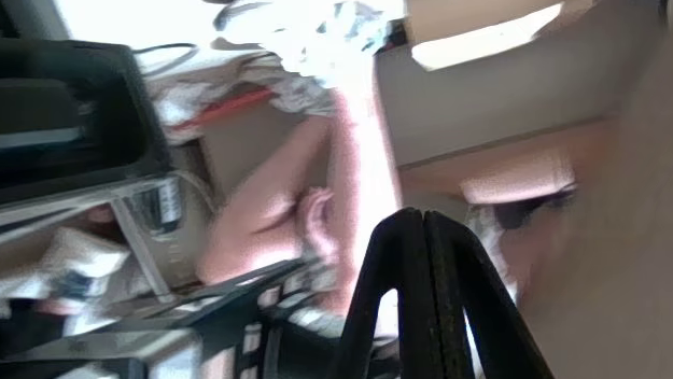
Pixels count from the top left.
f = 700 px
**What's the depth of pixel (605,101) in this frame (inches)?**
47.8 inches.

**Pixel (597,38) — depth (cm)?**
120.5 centimetres.

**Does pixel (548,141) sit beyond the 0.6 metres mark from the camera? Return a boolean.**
True

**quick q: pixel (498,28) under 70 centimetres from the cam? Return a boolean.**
False

